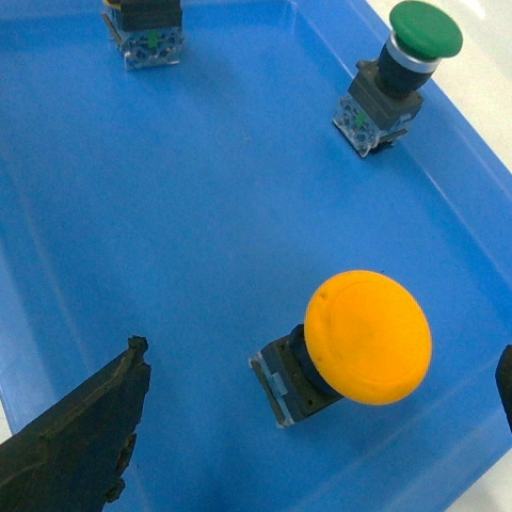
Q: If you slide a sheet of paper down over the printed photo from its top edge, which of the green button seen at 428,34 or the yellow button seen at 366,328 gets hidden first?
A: the green button
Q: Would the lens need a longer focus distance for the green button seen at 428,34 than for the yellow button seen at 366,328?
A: yes
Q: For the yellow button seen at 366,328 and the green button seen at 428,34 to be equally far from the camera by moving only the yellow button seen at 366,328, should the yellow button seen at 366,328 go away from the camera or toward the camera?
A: away from the camera
